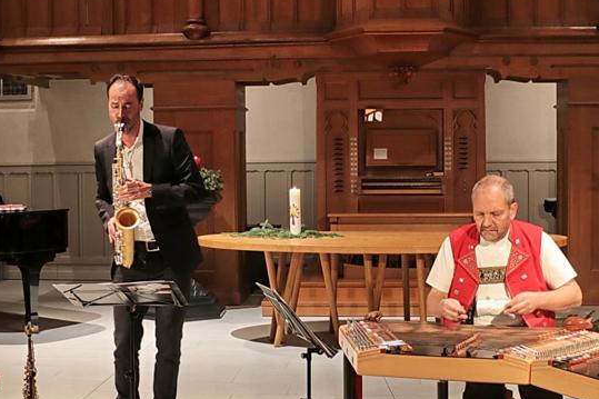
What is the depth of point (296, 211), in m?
7.75
